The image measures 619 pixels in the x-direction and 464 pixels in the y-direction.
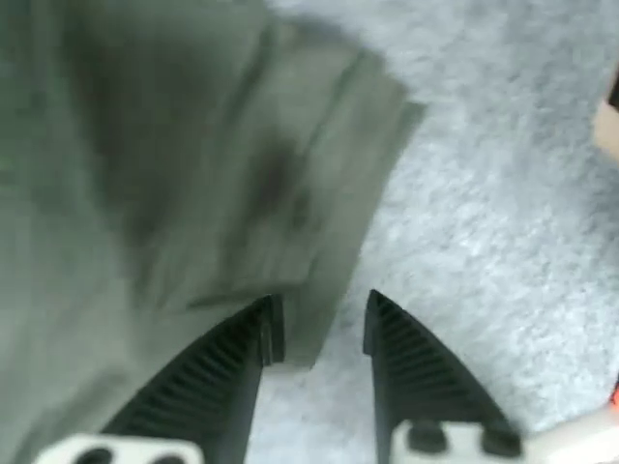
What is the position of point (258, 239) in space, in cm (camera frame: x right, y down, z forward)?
(-1.8, 0.2, 15.5)

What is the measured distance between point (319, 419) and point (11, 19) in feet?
0.618

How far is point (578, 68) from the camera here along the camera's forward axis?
0.137 meters

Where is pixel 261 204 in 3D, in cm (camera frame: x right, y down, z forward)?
(-1.6, -1.0, 14.9)

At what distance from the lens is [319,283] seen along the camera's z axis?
0.167 m

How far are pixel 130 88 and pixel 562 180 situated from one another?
0.480 ft

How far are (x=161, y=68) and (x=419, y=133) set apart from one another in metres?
0.081

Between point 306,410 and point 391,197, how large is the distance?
109mm

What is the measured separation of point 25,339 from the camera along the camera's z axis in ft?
0.528

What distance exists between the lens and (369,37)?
0.127 metres

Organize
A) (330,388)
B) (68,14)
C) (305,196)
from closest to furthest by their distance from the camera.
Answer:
(68,14)
(305,196)
(330,388)

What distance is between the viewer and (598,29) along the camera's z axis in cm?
13.1

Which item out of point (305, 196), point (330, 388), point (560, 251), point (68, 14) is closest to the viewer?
point (68, 14)

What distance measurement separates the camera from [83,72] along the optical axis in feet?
0.409

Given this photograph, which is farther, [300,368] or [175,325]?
[300,368]

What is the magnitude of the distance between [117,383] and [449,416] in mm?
134

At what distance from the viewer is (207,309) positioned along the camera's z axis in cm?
16.7

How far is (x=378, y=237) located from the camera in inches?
6.27

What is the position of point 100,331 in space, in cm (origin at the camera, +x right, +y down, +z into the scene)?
(-7.5, 3.5, 15.7)

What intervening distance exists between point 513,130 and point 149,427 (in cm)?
13.5

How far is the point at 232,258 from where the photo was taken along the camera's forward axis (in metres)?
0.158

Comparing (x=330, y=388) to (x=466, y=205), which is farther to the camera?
(x=330, y=388)

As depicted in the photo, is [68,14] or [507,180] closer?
[68,14]
